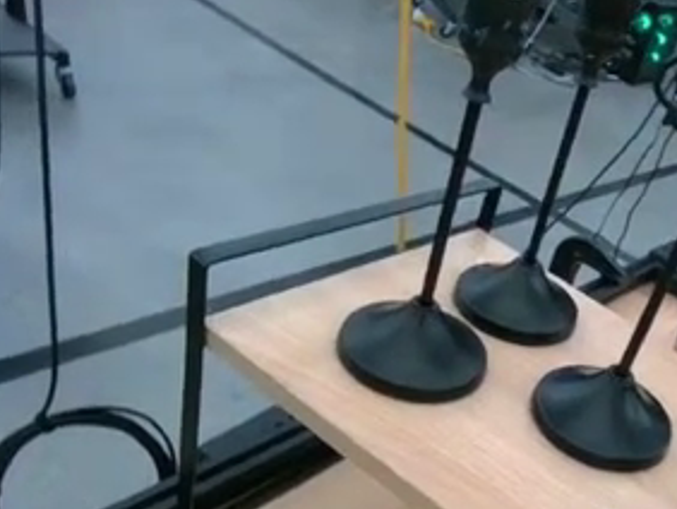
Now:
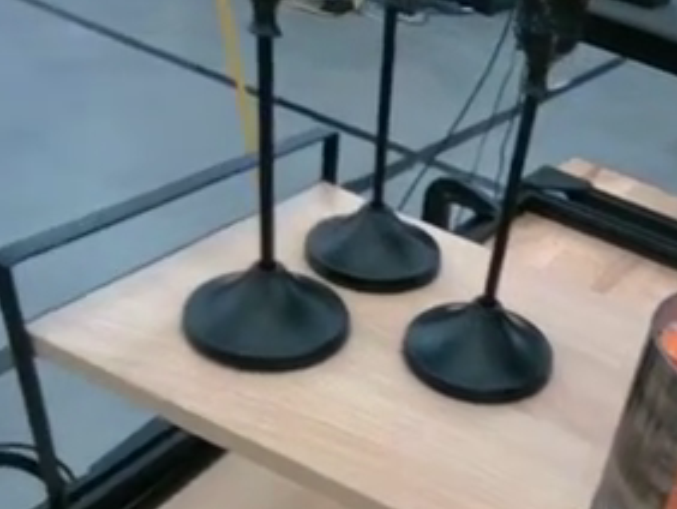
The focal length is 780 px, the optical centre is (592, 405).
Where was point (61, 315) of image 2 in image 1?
[235, 314]
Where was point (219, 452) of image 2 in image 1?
[336, 460]
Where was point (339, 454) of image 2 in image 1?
[460, 491]
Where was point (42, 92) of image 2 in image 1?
[222, 98]
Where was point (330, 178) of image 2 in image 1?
[484, 227]
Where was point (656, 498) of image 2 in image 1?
out of view
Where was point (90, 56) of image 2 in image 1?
[270, 73]
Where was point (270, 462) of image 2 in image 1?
[396, 485]
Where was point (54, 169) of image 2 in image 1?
[218, 167]
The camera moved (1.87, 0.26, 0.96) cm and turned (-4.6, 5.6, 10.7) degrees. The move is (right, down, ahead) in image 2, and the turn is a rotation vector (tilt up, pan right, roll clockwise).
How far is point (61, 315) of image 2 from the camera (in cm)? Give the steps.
In image 1: (235, 314)
Lens distortion: too large to triangulate
Estimated depth ~ 31.5 cm
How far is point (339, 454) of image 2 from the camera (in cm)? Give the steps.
In image 1: (460, 491)
Lens distortion: small
With the camera's turn undone = (460, 491) rotated by (4.6, -5.6, -10.7) degrees = (394, 460)
Parallax in x = 394 - 339 = 55 px
Pixels from centre = 394 - 592 = -198 px
Depth = (focal length * move right - pixels from centre * move ahead) / parallax = (780 * 1.87 - (-198) * 0.96) / 55 = (1458.6 - (-190.08)) / 55 = 1648.68 / 55 = 30.0 cm
